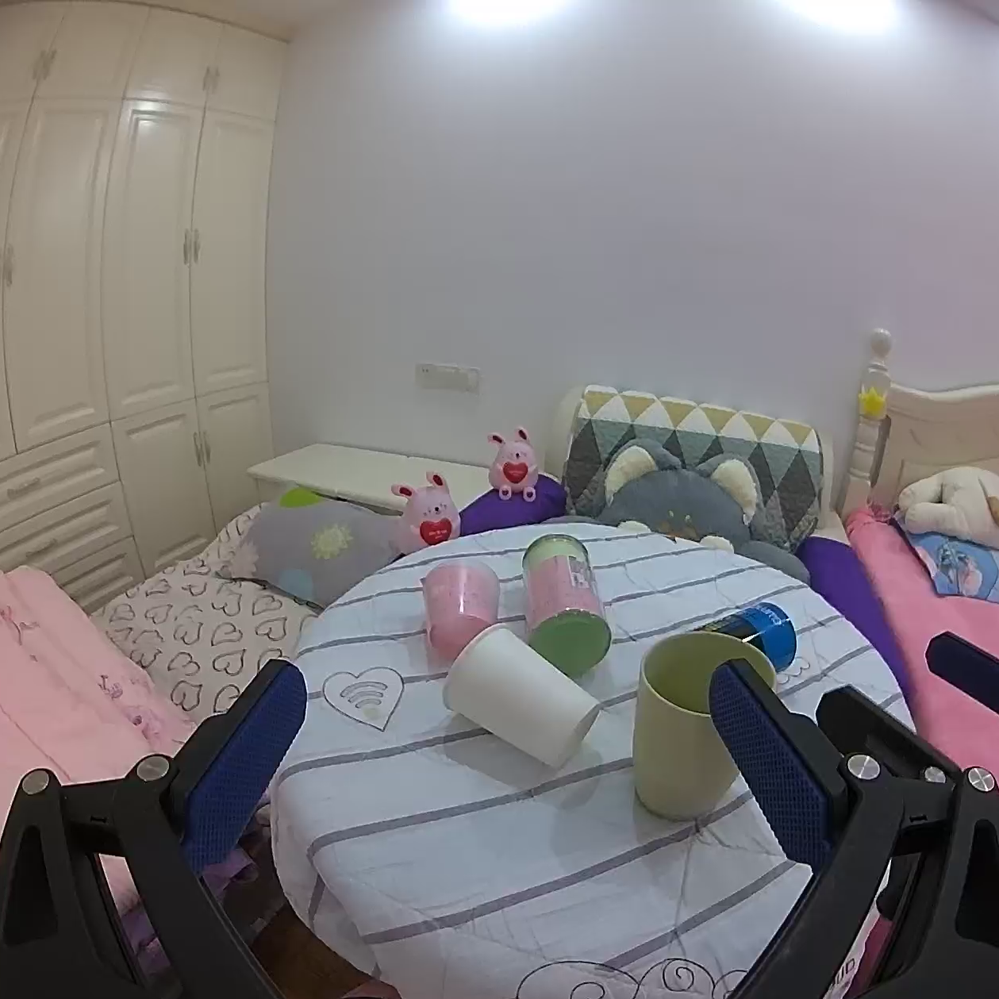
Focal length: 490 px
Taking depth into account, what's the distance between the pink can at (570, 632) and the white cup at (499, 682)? Approximately 9.0 cm.
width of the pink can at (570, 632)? Just about 6.0 cm.
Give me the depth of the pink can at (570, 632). Maybe 36.5 cm.
